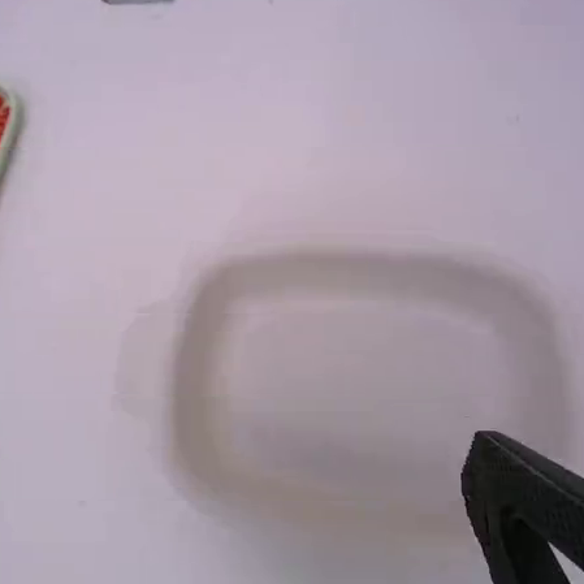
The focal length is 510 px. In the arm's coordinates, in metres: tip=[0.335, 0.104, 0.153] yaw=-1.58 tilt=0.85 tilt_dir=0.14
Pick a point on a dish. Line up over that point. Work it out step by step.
Dish: at (363, 376)
Spot straight below the gripper: (284, 477)
Gap right in the picture ≈ 0.045 m
Gap up in the picture ≈ 0.050 m
Picture right, in the arm's axes = (cos(yaw), sin(yaw)) = (cos(-1.58), sin(-1.58)) = (-0.009, -1.000)
Picture up, in the arm's axes = (-sin(yaw), cos(yaw)) = (1.000, -0.009)
Move = gap right × picture right + gap up × picture up = 0.045 × (-0.009, -1.000) + 0.050 × (1.000, -0.009) = (0.050, -0.045) m
New position = tip + move = (0.335, 0.104) + (0.050, -0.045) = (0.385, 0.059) m
Length of the move = √(0.050² + (-0.045)²) = 0.067 m
Already lined up (within 0.02 m)? 0.067 ≥ 0.02, so no
